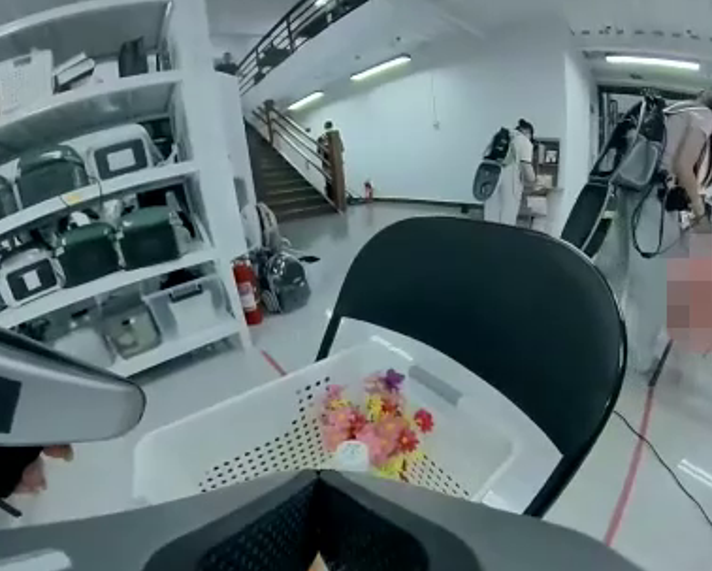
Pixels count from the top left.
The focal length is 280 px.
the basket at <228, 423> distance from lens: 30.6 cm
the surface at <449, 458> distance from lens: 31.0 cm
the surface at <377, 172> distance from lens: 519.4 cm
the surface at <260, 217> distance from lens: 233.7 cm
